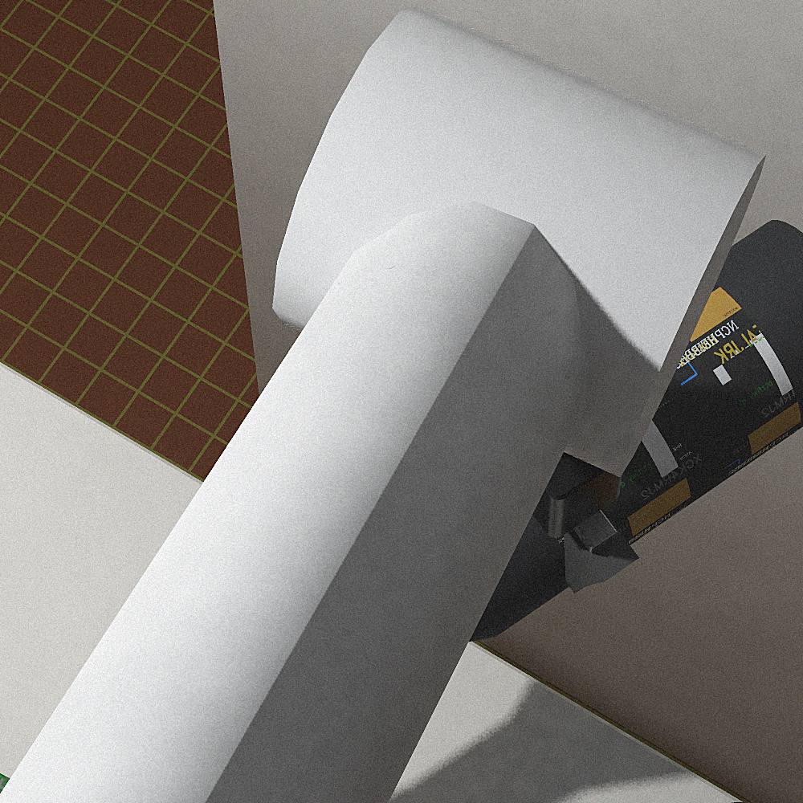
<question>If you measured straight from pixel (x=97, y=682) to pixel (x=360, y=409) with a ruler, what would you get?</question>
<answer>9.3 cm</answer>
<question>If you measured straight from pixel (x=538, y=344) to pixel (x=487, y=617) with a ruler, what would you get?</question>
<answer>30.3 cm</answer>
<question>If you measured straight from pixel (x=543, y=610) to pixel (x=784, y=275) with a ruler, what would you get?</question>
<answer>83.9 cm</answer>
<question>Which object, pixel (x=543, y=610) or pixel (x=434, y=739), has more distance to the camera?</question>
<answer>Farther: pixel (x=543, y=610)</answer>
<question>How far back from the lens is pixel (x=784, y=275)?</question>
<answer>Roughly 85.0 cm.</answer>
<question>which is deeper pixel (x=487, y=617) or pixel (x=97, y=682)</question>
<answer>The farther one is pixel (x=487, y=617).</answer>
